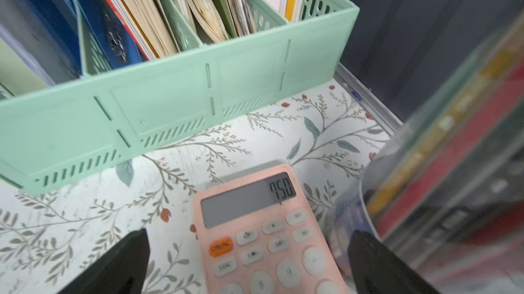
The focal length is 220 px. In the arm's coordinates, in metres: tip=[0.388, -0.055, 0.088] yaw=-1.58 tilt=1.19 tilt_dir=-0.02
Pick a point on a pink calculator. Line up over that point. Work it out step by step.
Pink calculator: pixel (269, 251)
Spot straight below the gripper: (248, 273)
Gap right in the image ~ 0.015 m
Gap up in the image ~ 0.014 m
Image right, in the arm's axes = (cos(yaw), sin(yaw)) = (cos(-1.58), sin(-1.58)) = (-0.009, -1.000)
Image up, in the arm's axes = (-sin(yaw), cos(yaw)) = (1.000, -0.009)
Move = gap right * image right + gap up * image up = 0.015 * (-0.009, -1.000) + 0.014 * (1.000, -0.009) = (0.014, -0.015) m
Target = tip + move = (0.388, -0.055) + (0.014, -0.015) = (0.402, -0.070) m
Length of the move = sqrt(0.014**2 + (-0.015)**2) = 0.021 m
Lined up before moving (within 0.02 m)? 0.021 >= 0.02, so no
